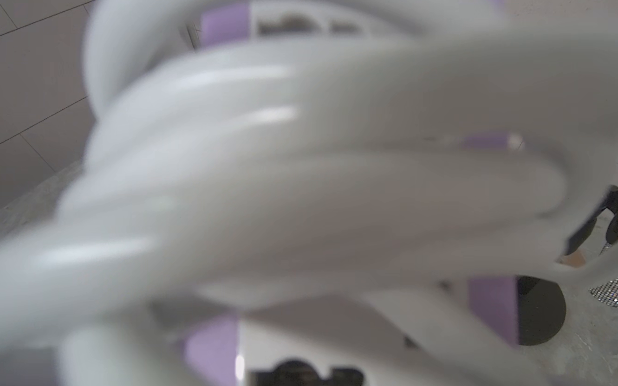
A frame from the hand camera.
Determine whether point (573,319) is located at a distance greater than 200 mm from the camera. Yes or no?
yes
Determine whether point (1,54) is located at a distance greater than 1000 mm from the camera. Yes or no?
no
Determine whether point (39,84) is located at a distance greater than 900 mm from the camera. Yes or no?
no
Determine whether point (243,9) is located at a distance greater than 40 mm from the camera. Yes or no?
yes
Determine whether point (32,125) is located at a distance greater than 1300 mm from the camera. Yes or no?
no
Determine whether point (559,336) is located at a distance greater than 630 mm from the camera. Yes or no?
no
Find the distance between point (2,223) and the camera. (in millimeters)
~572 mm
Estimate, in the real 3D scene, the distance from point (32,125) to point (243,9). (in millimeters)
~778 mm
